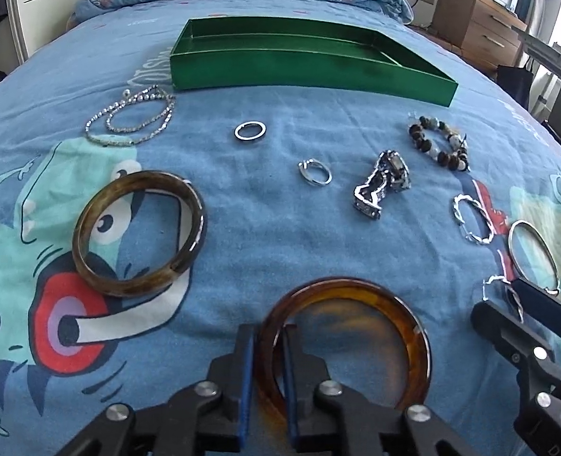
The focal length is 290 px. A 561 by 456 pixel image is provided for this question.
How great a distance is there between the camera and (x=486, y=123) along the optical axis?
0.927 feet

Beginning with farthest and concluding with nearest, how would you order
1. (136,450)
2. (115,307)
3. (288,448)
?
(115,307), (288,448), (136,450)

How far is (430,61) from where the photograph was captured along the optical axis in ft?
1.503

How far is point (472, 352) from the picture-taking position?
11.2cm

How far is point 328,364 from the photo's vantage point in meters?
0.109

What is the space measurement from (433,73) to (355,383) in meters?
0.355

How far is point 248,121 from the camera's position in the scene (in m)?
0.202

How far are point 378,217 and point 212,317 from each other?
102 mm

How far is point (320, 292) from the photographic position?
0.123m

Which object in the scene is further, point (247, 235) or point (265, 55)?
point (265, 55)

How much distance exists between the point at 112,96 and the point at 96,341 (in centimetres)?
22.8

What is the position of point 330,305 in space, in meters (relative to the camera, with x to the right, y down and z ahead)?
(0.023, 0.034, 0.125)

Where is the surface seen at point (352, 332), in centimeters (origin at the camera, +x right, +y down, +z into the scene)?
(3.2, 4.5, 11.8)

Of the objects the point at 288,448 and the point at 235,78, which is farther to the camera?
the point at 235,78

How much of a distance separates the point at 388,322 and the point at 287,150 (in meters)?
0.121

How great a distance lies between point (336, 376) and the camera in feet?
0.347

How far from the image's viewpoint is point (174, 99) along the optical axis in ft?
0.705

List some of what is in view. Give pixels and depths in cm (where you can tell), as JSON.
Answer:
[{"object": "amber bangle", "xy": [391, 311]}, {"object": "green tray", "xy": [310, 75], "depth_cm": 23.7}, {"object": "sparkly chain", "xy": [131, 122]}, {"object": "dark brown bangle", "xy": [131, 288]}]
